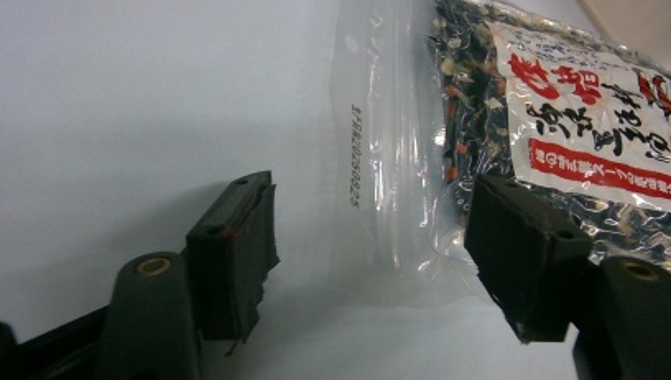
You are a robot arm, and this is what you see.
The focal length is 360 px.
<question>I'd like the distance from the camera to the spot at pixel (280, 293). I need it in m. Reply in plain English.</question>
<answer>Roughly 0.101 m.</answer>
<question>Which one's further back, the spot at pixel (668, 222) or the spot at pixel (214, 194)? Reply in plain English.</question>
<answer>The farther one is the spot at pixel (668, 222).</answer>
<question>Find the distance between the spot at pixel (119, 267) and the camera. I need it in m. Reply in plain English.</question>
<answer>Its depth is about 0.089 m.</answer>
